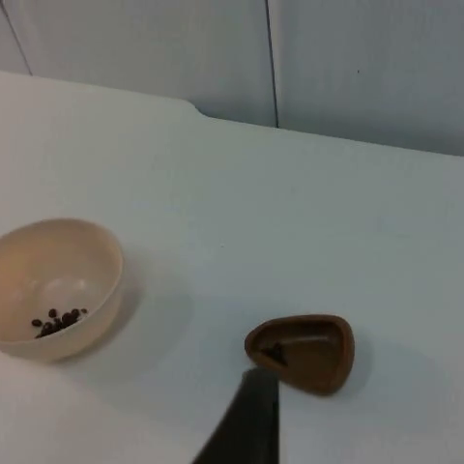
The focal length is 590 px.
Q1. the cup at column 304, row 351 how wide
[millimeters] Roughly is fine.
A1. 91 millimeters

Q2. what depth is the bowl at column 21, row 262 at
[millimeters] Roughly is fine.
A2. 574 millimeters

